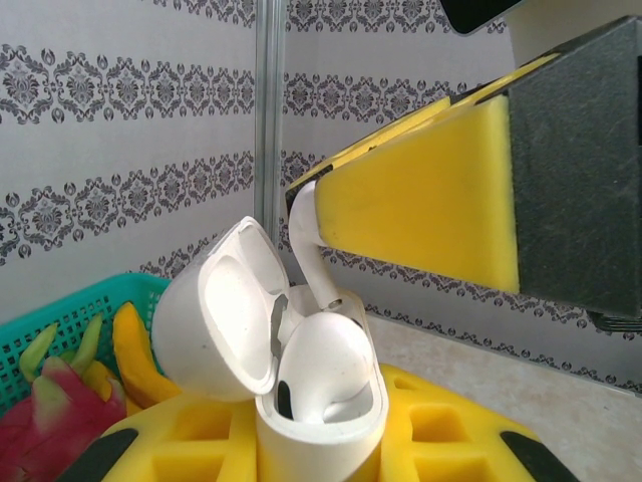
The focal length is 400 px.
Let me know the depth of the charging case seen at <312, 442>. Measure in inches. 2.1 in.
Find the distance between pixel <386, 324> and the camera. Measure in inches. 25.3 in.
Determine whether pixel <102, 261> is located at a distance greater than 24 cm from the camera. Yep.
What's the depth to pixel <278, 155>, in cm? 73.9 cm.
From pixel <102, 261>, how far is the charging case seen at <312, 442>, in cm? 51.6 cm.
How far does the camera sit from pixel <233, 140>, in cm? 67.0 cm.
